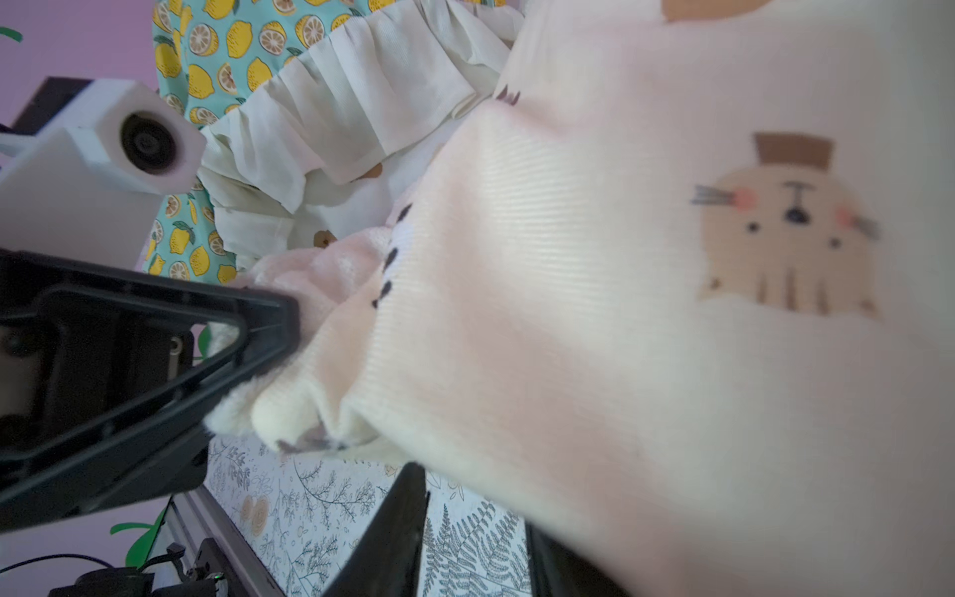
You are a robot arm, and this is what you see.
| the case near column 620, row 310 left/right of gripper | right |
| gripper-frame up/down to the case near column 620, row 310 (centimeters; positive means up) | +5.7 |
